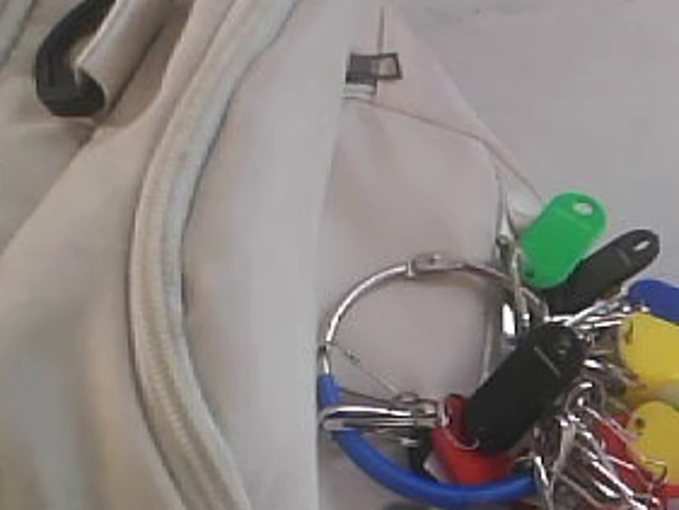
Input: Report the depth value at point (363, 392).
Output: That's 36.0 centimeters.
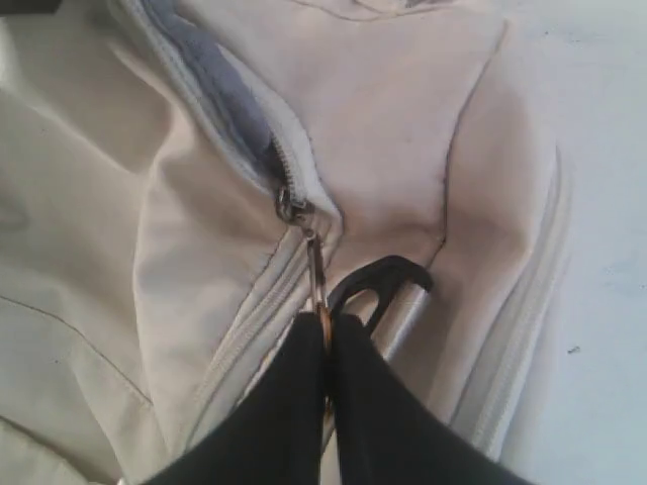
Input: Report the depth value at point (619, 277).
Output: That's 29.3 centimeters.
